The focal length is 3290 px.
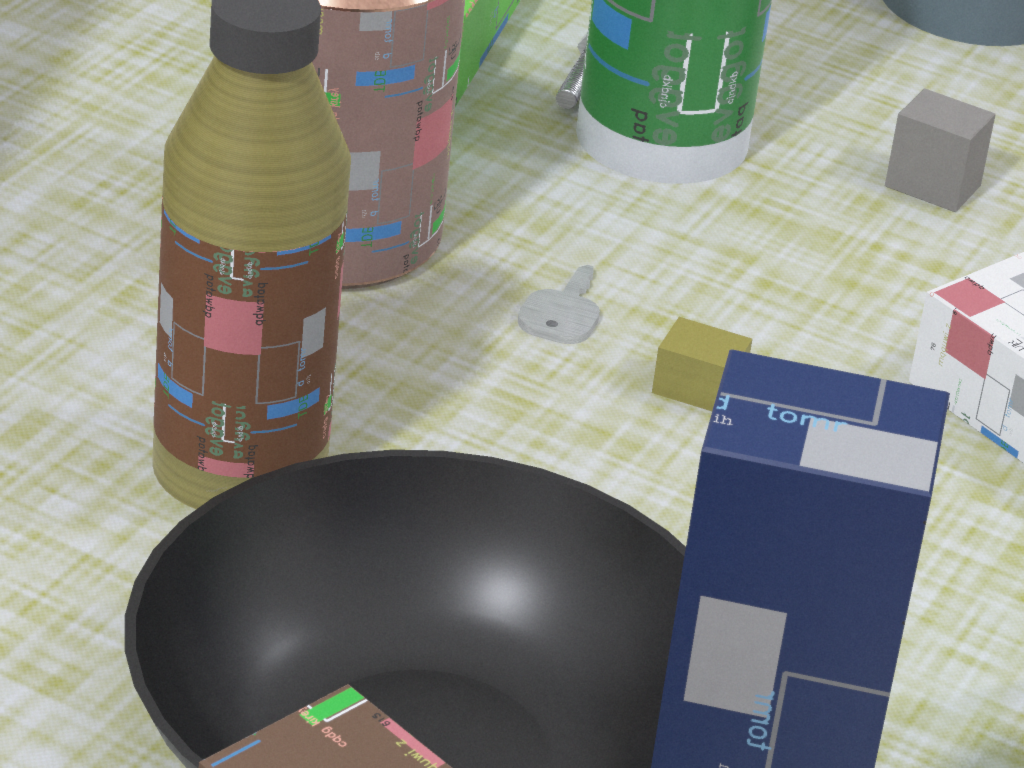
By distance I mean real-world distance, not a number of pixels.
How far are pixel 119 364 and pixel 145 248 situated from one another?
0.07 m

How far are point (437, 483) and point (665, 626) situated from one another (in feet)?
0.26

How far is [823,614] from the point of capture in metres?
0.71

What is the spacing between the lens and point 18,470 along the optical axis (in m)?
0.98

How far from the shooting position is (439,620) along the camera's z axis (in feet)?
3.03

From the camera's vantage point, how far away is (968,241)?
3.708ft

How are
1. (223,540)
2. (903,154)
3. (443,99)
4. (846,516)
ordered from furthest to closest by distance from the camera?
(903,154)
(443,99)
(223,540)
(846,516)

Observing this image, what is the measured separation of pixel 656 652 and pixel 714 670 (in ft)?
0.56

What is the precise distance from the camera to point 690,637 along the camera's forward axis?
0.72 meters

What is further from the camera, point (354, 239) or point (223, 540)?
point (354, 239)

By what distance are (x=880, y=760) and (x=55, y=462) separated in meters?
0.26

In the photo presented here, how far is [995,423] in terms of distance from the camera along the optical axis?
40.54 inches

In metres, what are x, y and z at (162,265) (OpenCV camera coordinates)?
(-0.100, -0.034, 0.937)

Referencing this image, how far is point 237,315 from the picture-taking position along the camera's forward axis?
0.93 m

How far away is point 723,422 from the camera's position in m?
0.70

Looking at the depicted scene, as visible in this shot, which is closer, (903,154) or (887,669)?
(887,669)

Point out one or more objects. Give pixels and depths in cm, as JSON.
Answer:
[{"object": "block", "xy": [939, 149], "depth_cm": 113.5}]

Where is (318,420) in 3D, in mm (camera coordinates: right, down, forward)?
(-57, 11, 962)
